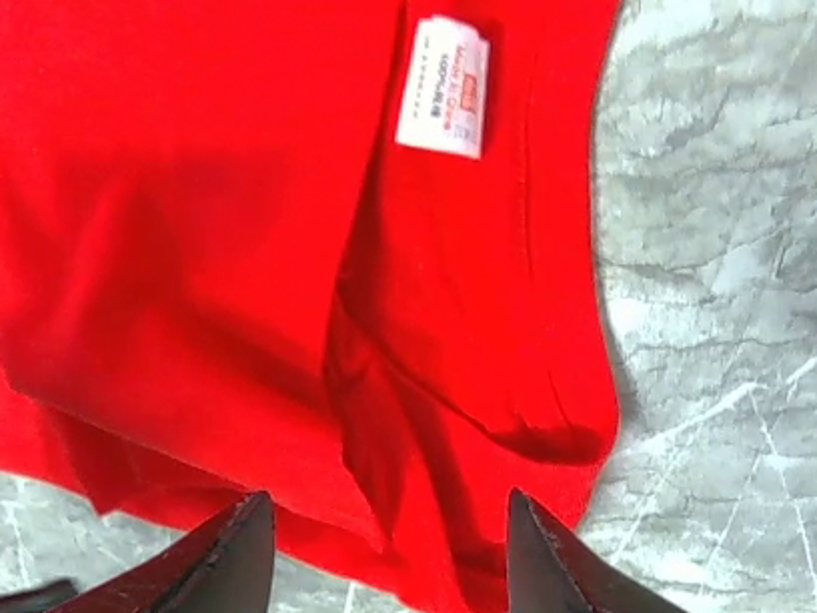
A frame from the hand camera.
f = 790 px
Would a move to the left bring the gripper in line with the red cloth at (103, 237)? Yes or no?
yes

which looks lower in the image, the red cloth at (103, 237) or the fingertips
the fingertips

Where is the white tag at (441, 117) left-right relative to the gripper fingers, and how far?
right: 1.0 cm

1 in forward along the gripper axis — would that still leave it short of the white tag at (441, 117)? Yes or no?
yes

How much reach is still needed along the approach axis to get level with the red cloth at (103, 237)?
roughly 9.8 cm

